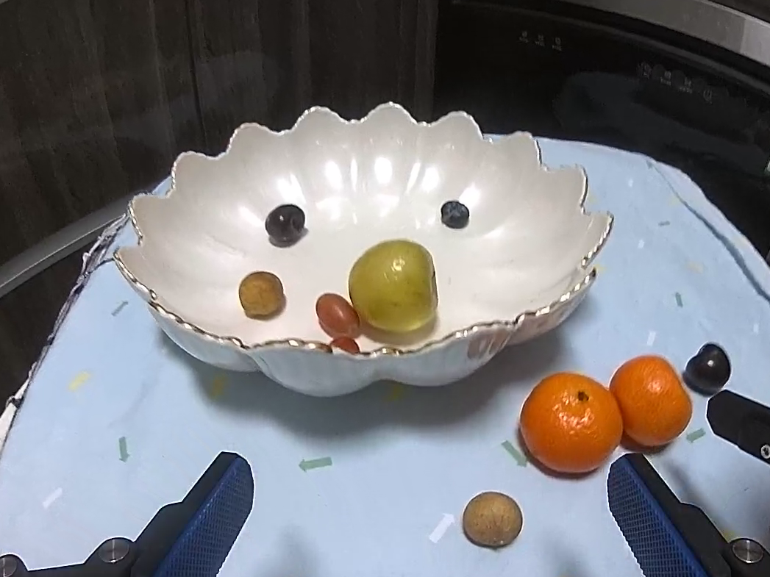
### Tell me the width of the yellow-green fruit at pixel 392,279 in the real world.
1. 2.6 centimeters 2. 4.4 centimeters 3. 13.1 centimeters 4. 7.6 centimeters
2

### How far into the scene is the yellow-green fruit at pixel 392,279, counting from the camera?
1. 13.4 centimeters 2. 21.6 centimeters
2

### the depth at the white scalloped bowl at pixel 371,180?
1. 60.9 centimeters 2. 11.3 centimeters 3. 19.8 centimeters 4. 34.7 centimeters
4

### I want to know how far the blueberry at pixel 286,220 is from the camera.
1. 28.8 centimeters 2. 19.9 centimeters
1

